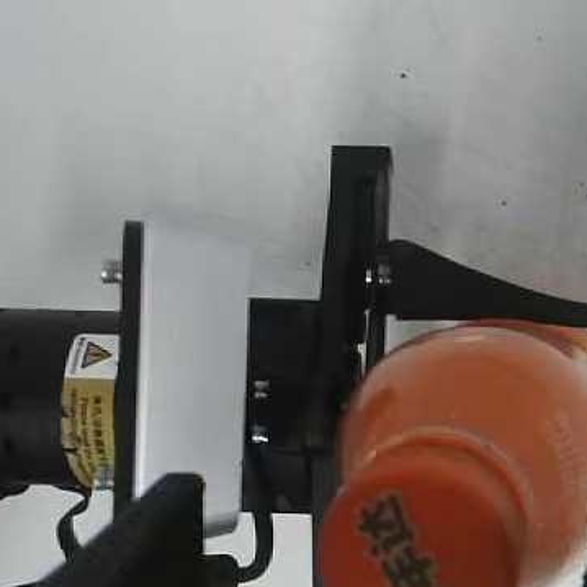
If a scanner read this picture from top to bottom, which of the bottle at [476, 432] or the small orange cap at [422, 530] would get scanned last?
The small orange cap
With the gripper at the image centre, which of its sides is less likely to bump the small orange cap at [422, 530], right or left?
Left
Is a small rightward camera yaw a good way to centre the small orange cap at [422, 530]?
Yes
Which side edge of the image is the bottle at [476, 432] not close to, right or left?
Left
